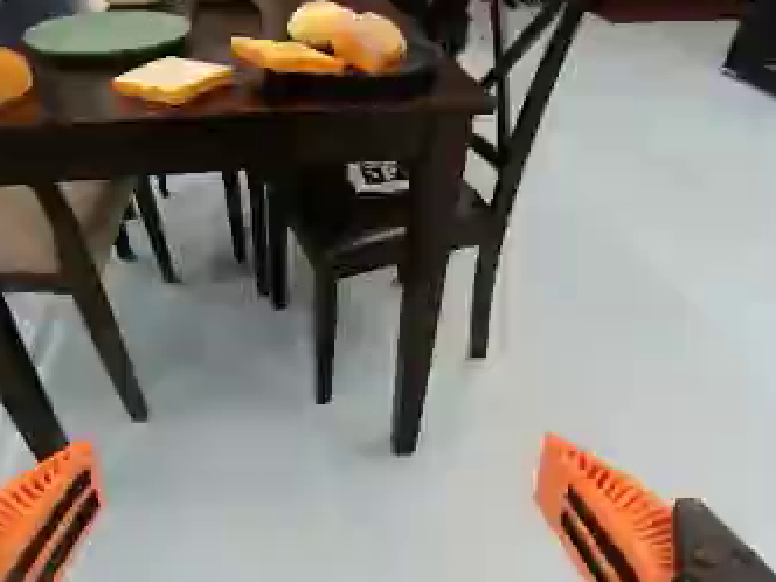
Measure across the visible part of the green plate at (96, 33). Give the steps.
Physical size ~ 24.5 cm
Edges: (26, 33), (185, 33)
Size in pixels = 185 - 26 = 159 px
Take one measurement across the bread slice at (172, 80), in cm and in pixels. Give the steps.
Physical size ~ 14.5 cm
Edges: (113, 80), (230, 80)
Size in pixels = 230 - 113 = 117 px
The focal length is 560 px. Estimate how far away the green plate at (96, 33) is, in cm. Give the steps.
Distance = focal length * physical size / size in pixels = 560 * 24.5 / 159 = 86.3 cm
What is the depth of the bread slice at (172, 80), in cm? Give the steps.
Distance = focal length * physical size / size in pixels = 560 * 14.5 / 117 = 69.4 cm
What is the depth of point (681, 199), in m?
2.035
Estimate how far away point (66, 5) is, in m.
1.068
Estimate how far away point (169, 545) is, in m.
1.031
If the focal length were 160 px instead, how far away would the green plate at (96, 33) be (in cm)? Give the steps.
Distance = focal length * physical size / size in pixels = 160 * 24.5 / 159 = 24.7 cm
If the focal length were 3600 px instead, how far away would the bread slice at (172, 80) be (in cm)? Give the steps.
Distance = focal length * physical size / size in pixels = 3600 * 14.5 / 117 = 446.2 cm
